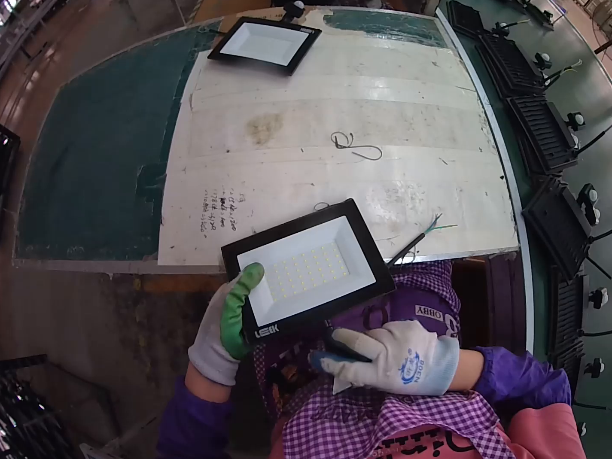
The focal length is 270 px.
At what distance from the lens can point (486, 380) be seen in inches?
8.42

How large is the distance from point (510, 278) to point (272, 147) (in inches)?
18.83

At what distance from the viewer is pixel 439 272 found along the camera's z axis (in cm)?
46.6

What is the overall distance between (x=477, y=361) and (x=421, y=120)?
1.226 feet

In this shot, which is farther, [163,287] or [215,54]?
[163,287]

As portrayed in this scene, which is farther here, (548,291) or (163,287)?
(163,287)

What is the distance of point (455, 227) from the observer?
1.129 feet

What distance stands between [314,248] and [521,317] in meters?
0.393

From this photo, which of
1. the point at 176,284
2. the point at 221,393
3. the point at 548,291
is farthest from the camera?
the point at 176,284

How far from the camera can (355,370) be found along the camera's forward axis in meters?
0.219

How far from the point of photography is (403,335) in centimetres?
23.3

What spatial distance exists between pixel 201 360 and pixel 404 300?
344mm

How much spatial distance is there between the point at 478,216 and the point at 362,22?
47.9 centimetres

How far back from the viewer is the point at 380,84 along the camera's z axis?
40.2 centimetres

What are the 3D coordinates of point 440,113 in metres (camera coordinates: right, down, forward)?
(0.230, -0.207, 0.389)

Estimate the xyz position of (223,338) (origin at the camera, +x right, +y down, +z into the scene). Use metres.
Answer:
(-0.095, 0.120, 0.270)

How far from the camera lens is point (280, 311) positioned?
30.0cm

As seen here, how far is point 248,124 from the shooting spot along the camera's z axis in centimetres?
39.4

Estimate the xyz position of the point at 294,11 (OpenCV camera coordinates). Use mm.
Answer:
(-39, -447, 407)

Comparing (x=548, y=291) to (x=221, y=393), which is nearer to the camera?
(x=221, y=393)

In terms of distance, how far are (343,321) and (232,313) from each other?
0.753ft

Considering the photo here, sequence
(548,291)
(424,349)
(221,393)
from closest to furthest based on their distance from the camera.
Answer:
(424,349)
(221,393)
(548,291)

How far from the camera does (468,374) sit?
22.8cm
